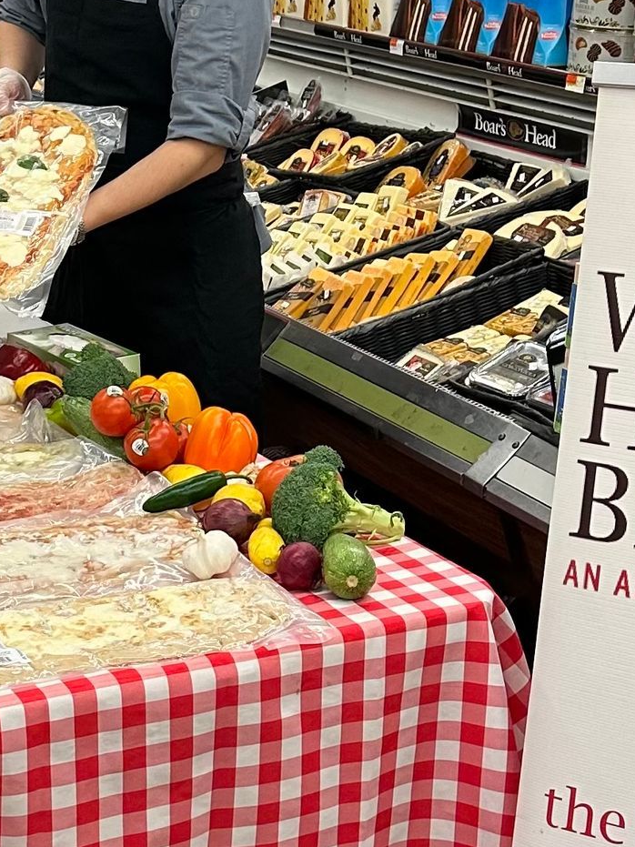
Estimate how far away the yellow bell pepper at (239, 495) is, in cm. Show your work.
Endpoints: (214, 495), (266, 510)
Real span: about 7.6 cm
Apparent span = sqrt((266 - 214)^2 + (510 - 495)^2) = 54 px
Focal length: about 1930 px
Distance from the camera = focal length * real span / apparent span = 1930 * 7.6 / 54 = 271.6 cm
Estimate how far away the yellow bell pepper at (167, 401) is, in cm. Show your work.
Endpoints: (129, 399), (200, 399)
Real span: about 11.3 cm
Apparent span = 200 - 129 = 71 px
Distance from the camera = focal length * real span / apparent span = 1930 * 11.3 / 71 = 307.2 cm
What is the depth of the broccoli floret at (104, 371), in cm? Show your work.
Endpoints: (115, 351), (77, 397)
Real span: about 9.5 cm
Apparent span = sqrt((115 - 77)^2 + (397 - 351)^2) = 60 px
Distance from the camera = focal length * real span / apparent span = 1930 * 9.5 / 60 = 305.6 cm
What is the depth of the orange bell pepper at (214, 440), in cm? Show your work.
Endpoints: (189, 432), (257, 452)
Real span: about 10.7 cm
Apparent span = sqrt((257 - 189)^2 + (452 - 432)^2) = 71 px
Distance from the camera = focal length * real span / apparent span = 1930 * 10.7 / 71 = 290.9 cm
